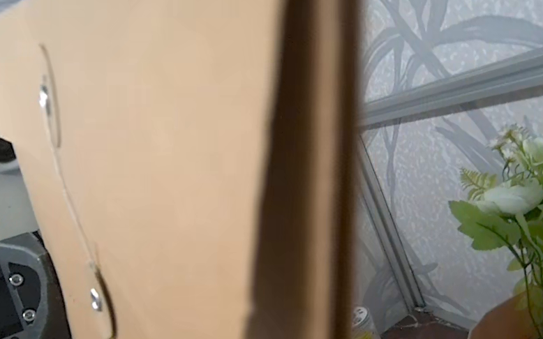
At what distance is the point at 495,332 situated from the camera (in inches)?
19.52

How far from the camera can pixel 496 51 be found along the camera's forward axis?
23.22 inches

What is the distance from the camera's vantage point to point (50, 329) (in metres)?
0.257

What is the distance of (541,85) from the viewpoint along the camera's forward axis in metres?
0.554

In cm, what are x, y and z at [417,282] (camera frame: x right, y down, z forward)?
(30.2, 22.5, 95.7)

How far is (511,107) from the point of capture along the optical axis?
59.7 centimetres

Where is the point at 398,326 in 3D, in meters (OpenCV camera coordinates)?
(0.252, 0.295, 0.898)

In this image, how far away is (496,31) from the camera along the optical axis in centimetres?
58.1

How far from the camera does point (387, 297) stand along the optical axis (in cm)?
97.1

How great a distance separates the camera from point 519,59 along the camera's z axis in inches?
21.30

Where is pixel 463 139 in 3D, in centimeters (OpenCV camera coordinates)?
(27.2, -3.3, 69.0)

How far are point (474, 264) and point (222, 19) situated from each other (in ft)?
2.680

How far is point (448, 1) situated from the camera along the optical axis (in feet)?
2.061
